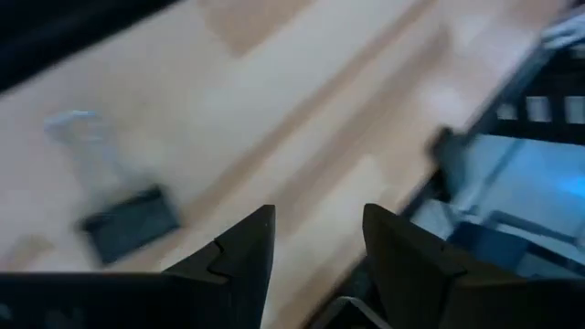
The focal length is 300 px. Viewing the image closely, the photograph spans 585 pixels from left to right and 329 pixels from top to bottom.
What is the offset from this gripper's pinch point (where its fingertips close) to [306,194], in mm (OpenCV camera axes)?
(-4, -5, 48)

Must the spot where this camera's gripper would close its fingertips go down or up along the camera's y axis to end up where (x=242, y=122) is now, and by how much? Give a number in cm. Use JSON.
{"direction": "up", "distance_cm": 3.9}

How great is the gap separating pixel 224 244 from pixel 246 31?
0.092 meters

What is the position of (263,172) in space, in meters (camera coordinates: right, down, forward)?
(-0.015, 0.003, 0.143)

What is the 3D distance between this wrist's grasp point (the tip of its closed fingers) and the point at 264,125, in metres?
0.053

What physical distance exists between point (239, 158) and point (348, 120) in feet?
0.212

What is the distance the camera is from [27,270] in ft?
0.339

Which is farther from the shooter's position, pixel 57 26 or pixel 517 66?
pixel 517 66

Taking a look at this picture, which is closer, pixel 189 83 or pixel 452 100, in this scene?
pixel 189 83

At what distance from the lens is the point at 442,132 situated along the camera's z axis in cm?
20.6

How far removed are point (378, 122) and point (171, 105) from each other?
11.3 cm

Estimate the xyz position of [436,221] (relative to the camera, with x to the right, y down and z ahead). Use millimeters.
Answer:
(106, 41, 221)

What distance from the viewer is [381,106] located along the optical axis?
0.172 meters

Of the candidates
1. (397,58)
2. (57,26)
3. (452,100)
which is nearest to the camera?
(57,26)

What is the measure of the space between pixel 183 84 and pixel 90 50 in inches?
1.24

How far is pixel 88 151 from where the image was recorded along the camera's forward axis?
10.5 centimetres

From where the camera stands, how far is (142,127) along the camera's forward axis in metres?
0.112

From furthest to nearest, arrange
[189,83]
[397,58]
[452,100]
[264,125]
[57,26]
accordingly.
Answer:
1. [452,100]
2. [397,58]
3. [264,125]
4. [189,83]
5. [57,26]

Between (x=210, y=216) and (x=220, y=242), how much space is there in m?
0.063

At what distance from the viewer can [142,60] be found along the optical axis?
0.354 ft

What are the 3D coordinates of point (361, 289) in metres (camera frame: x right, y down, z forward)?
(0.041, 0.076, 0.182)

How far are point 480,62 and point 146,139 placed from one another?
0.224 metres

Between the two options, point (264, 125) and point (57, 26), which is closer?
point (57, 26)

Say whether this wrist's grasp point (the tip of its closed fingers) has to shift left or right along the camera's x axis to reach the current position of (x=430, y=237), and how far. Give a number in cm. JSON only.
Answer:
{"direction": "right", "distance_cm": 2.6}

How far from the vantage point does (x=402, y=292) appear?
0.250 ft

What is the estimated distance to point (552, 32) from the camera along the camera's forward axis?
25.5 centimetres

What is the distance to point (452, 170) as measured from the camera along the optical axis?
211mm
